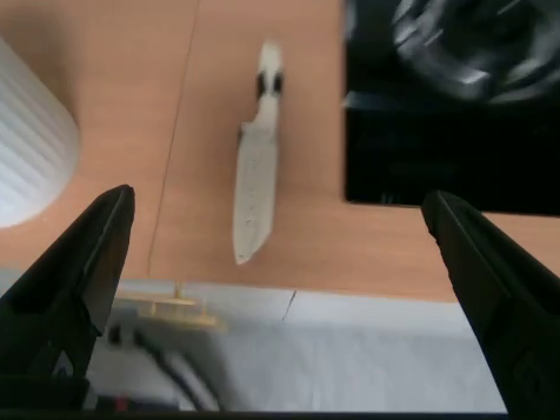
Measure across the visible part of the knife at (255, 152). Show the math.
True span ≈ 4.3 cm
Opposite edges: (238, 151), (277, 154)
Span in the image = √((277 − 238)² + (154 − 151)²) = 39 px
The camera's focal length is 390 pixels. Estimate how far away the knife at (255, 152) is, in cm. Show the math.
Depth = focal length × true span / span in the image = 390 × 4.3 / 39 = 43.0 cm
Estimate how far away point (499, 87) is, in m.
0.46
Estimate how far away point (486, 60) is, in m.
0.47
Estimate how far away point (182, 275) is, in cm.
39.0
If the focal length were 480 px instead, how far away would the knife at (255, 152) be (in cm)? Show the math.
Depth = focal length × true span / span in the image = 480 × 4.3 / 39 = 52.9 cm
